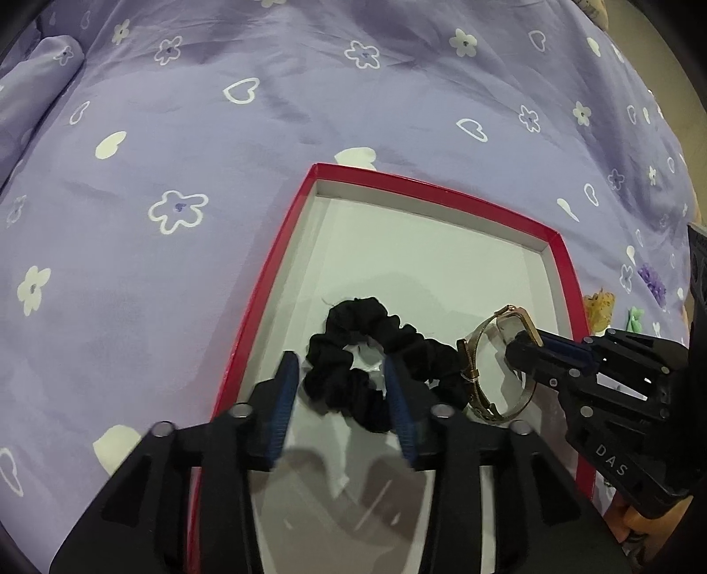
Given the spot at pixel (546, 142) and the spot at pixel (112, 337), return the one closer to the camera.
From the camera's viewpoint, the closer of the spot at pixel (546, 142) and the spot at pixel (112, 337) is the spot at pixel (112, 337).
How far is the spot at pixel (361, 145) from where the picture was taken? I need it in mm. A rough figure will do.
The distance between the lens and the spot at pixel (361, 145) is 210 millimeters.
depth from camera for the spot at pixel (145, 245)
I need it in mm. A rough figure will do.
The distance between the lens and the spot at pixel (145, 245) is 137 millimeters.
